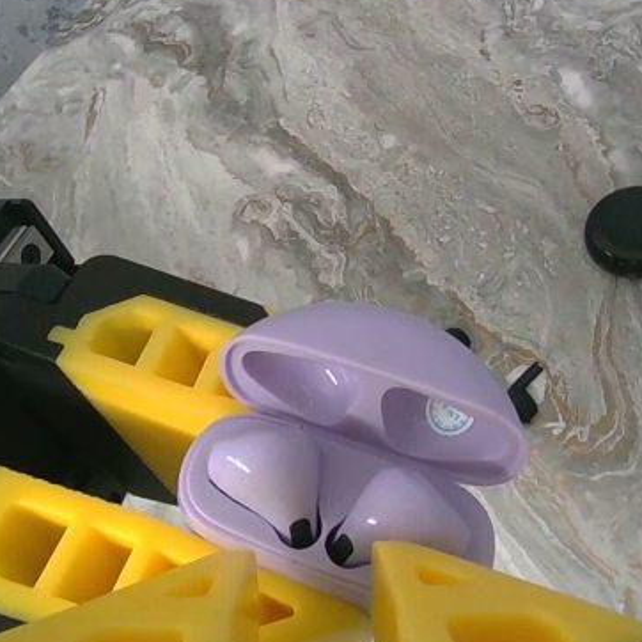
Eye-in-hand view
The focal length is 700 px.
If someone wants to set a spoon beside the small round black disc seen at (637,227) on the side opposite the gripper, which side, left or right, in the camera's view should they use?

right

Pushing the charging case seen at (481,531) from its right side in the image, would it travel toward the middle or the edge of the photo?

the middle

